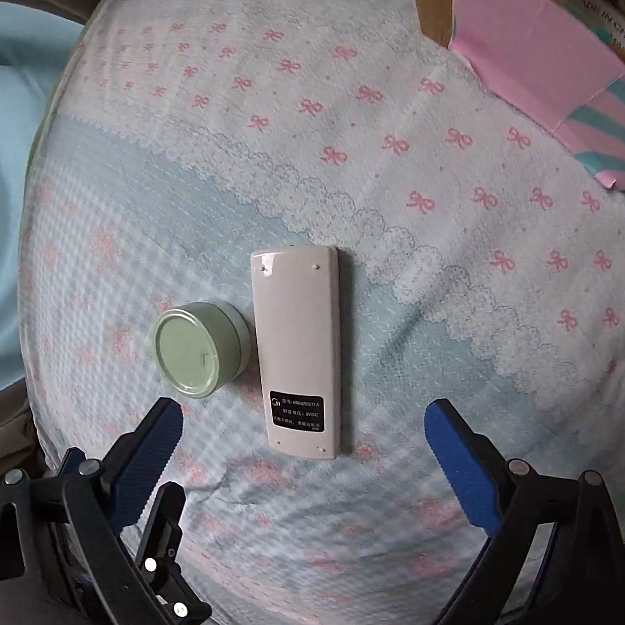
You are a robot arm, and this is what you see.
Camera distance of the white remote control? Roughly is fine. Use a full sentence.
The white remote control sits 187 mm from the camera.
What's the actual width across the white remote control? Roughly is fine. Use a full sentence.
The true width of the white remote control is 56 mm.
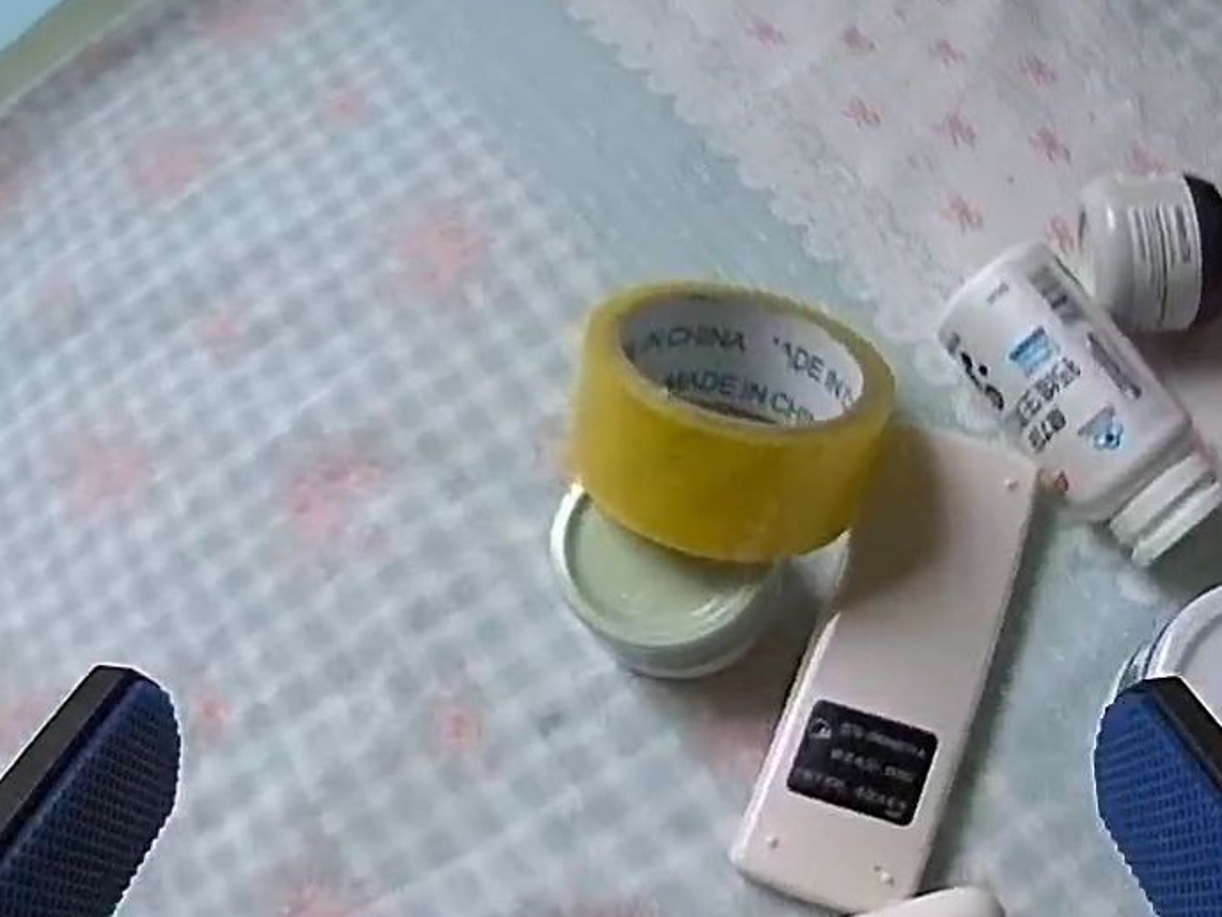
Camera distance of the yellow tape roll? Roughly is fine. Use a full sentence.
The yellow tape roll sits 299 mm from the camera.
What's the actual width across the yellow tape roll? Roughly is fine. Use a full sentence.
The true width of the yellow tape roll is 90 mm.
